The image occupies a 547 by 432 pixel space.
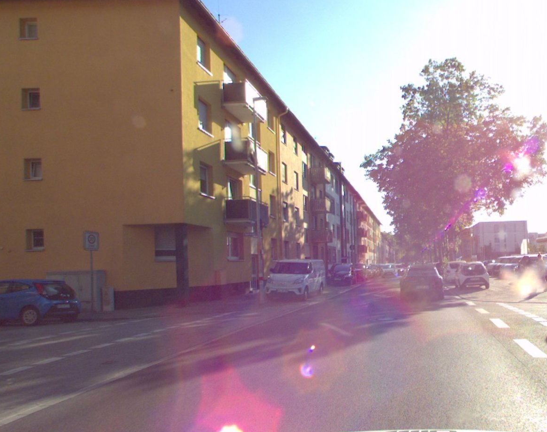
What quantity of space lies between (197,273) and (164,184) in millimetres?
4087

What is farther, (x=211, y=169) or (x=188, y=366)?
(x=211, y=169)

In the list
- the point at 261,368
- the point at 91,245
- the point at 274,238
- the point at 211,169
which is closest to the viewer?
the point at 261,368

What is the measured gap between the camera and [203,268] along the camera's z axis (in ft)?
72.3

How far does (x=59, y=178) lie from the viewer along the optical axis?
71.4 ft

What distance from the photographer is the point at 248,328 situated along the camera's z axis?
473 inches

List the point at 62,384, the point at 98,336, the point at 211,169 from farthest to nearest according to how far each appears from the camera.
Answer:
the point at 211,169 > the point at 98,336 > the point at 62,384

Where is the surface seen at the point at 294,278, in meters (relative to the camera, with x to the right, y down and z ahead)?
(1.04, 2.74, 20.65)

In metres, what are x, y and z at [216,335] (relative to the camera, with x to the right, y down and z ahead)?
(-1.20, 2.74, 11.19)

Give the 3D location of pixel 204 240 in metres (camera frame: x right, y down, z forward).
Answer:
(-2.79, 1.16, 22.15)

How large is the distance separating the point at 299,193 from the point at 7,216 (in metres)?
20.2

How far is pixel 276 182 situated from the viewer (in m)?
32.1

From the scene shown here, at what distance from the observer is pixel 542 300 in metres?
13.9

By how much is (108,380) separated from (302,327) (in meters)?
4.74

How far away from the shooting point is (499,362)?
5.78 metres

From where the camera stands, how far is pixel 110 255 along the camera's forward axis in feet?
68.2

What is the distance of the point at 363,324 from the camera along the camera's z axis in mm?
10483

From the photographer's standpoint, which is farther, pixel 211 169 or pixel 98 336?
pixel 211 169

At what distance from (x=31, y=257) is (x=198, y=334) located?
507 inches

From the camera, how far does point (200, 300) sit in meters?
21.5

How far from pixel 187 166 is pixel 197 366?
547 inches

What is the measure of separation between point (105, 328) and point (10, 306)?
3880 millimetres

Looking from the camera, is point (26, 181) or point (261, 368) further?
point (26, 181)
